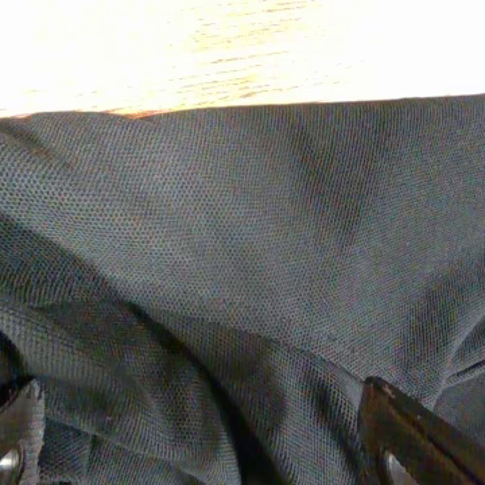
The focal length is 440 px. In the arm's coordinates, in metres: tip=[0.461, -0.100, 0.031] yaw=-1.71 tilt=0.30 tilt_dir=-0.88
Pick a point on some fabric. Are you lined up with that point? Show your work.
Fabric: pixel (200, 263)
Spot straight below the gripper: (181, 339)
Gap right in the picture: about 0.005 m
Gap up in the picture: about 0.022 m
Picture right, in the arm's axes = (cos(yaw), sin(yaw)) = (cos(-1.71), sin(-1.71)) = (-0.139, -0.990)
Picture up, in the arm's axes = (-sin(yaw), cos(yaw)) = (0.990, -0.139)
Move = gap right * picture right + gap up * picture up = 0.005 * (-0.139, -0.990) + 0.022 * (0.990, -0.139) = (0.021, -0.008) m
Target = tip + move = (0.461, -0.100) + (0.021, -0.008) = (0.482, -0.108) m
Distance to move = sqrt(0.021^2 + (-0.008)^2) = 0.022 m
Lined up (within 0.02 m)? 0.022 >= 0.02, so no
